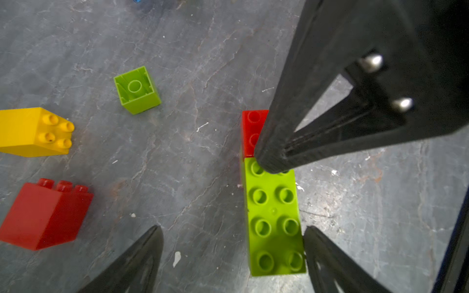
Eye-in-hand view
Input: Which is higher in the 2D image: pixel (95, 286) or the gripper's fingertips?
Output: the gripper's fingertips
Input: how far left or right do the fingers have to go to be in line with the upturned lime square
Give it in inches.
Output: left by 3.8 in
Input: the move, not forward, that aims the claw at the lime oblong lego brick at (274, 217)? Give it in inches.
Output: right by 0.9 in and up by 0.4 in
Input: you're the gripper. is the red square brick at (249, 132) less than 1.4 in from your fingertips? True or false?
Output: false
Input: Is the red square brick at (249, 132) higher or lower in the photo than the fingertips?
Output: higher
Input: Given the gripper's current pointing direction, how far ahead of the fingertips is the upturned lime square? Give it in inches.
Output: 4.4 in
